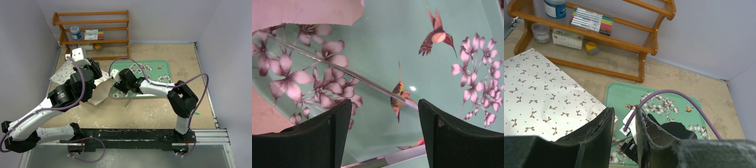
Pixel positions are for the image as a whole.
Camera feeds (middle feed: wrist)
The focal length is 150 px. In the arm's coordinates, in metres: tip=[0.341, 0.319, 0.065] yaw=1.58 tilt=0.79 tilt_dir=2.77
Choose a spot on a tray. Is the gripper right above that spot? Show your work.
Tray: pixel (392, 42)
Spot straight below the gripper: (372, 92)
Offset right in the picture ≈ 0.028 m
Offset up in the picture ≈ 0.063 m
Picture right, in the arm's axes = (cos(yaw), sin(yaw)) = (cos(1.58), sin(1.58)) = (-0.009, 1.000)
Picture up, in the arm's axes = (-sin(yaw), cos(yaw)) = (-1.000, -0.009)
Move = offset right * picture right + offset up * picture up = 0.028 * (-0.009, 1.000) + 0.063 * (-1.000, -0.009) = (-0.063, 0.027) m
Target = tip + move = (0.341, 0.319) + (-0.063, 0.027) = (0.278, 0.346) m
Distance to move = sqrt((-0.063)^2 + 0.027^2) = 0.069 m
Lined up (within 0.02 m)? 0.069 >= 0.02, so no
